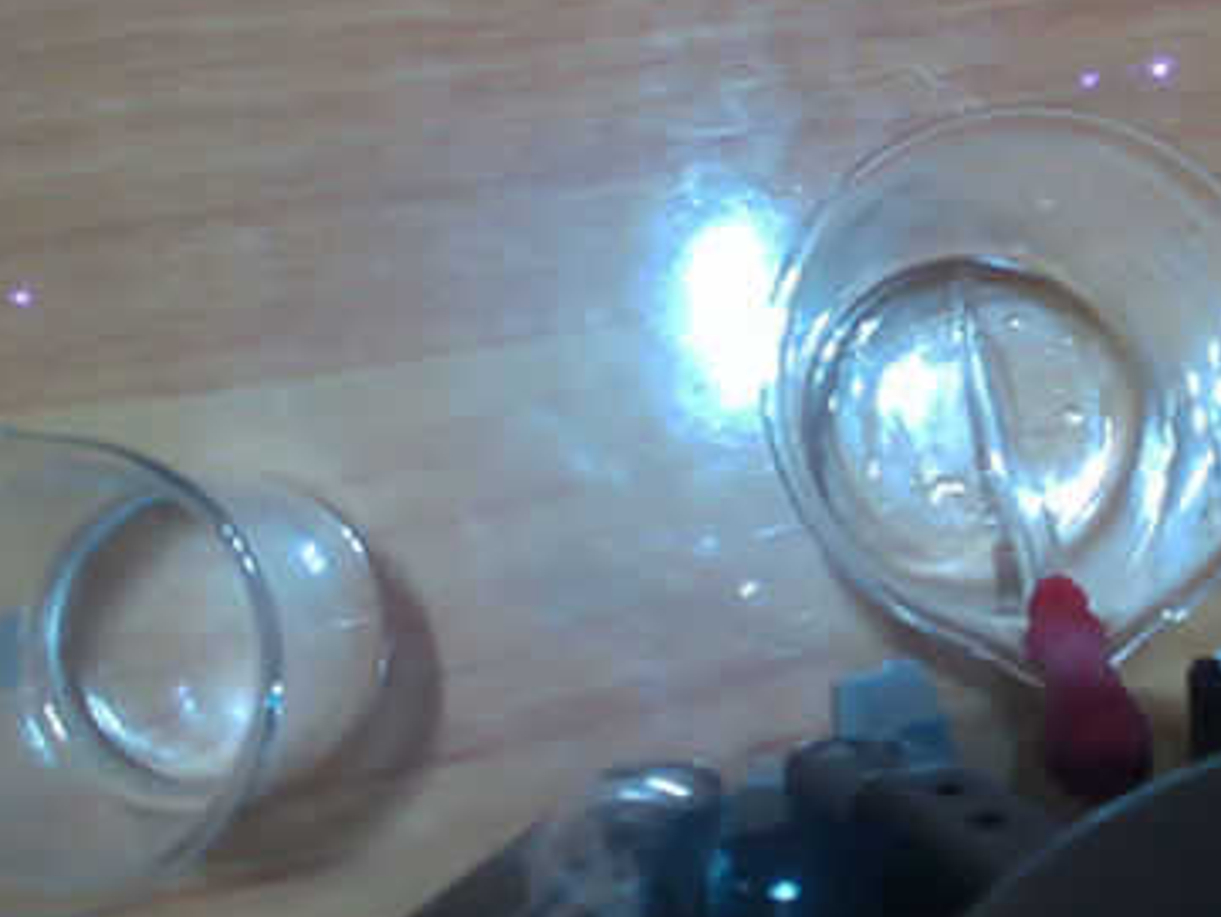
How wide is the shallow colourless liquid at <897, 448> from the gripper's point of view?
(a) 4.5 centimeters (b) 7.7 centimeters
b
How much distance separates the camera from the shallow colourless liquid at <897, 448>?
(a) 69.8 centimeters (b) 32.1 centimeters
b
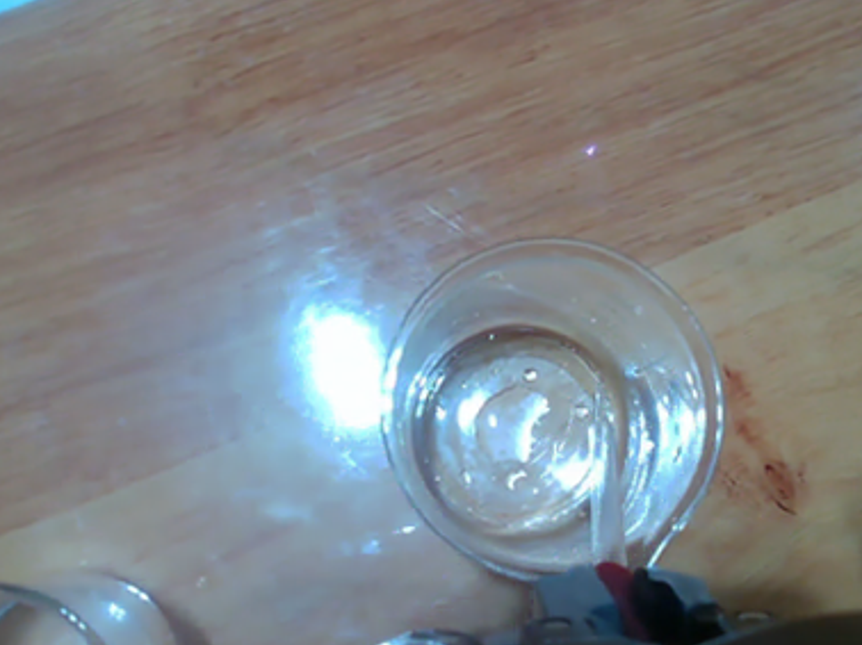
How much distance separates the camera from the shallow colourless liquid at <532, 415>?
(a) 18.0 centimeters (b) 33.7 centimeters
b
